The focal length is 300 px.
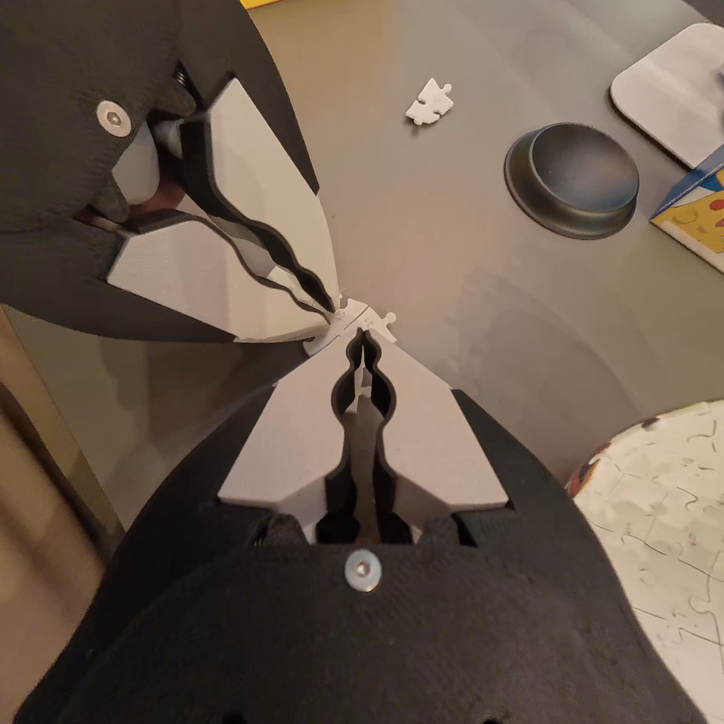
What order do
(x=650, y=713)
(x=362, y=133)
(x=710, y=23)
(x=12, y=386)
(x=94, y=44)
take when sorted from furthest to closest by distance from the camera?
(x=710, y=23) → (x=362, y=133) → (x=12, y=386) → (x=94, y=44) → (x=650, y=713)

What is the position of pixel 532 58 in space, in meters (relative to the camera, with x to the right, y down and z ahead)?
(0.132, -0.236, 0.236)

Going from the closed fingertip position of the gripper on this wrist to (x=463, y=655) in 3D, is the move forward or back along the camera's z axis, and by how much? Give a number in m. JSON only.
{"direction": "back", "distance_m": 0.111}

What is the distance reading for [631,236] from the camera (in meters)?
0.196

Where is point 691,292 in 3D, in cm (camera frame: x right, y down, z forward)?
(20.4, -4.3, 18.8)

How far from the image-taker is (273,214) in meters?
0.103

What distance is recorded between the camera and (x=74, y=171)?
0.062 m

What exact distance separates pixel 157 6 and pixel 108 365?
0.137m

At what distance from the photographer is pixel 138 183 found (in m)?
0.093

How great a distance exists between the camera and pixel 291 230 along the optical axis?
4.34 inches

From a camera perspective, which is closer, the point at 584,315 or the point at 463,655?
the point at 463,655

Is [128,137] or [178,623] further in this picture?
[128,137]

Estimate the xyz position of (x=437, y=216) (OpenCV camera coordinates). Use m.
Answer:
(0.046, -0.090, 0.188)

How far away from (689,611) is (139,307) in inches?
9.48

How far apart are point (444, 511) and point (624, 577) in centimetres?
14.4

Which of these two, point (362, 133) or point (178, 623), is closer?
point (178, 623)

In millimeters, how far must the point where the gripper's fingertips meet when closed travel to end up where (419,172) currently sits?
121

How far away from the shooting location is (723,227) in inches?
7.01

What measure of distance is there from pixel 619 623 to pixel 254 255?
7.34 inches

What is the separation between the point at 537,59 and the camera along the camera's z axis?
0.236 m

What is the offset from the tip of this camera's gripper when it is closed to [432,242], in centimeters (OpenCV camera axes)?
(4.2, -5.7, 3.0)

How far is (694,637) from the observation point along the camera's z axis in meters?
0.126

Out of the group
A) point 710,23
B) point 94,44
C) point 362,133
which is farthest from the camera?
point 710,23

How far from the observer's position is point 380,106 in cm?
20.8

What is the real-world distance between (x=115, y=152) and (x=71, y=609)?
0.593 ft

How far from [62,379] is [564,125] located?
1.068ft

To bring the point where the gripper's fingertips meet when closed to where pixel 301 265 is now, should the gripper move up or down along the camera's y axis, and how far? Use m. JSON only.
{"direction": "up", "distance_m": 0.023}
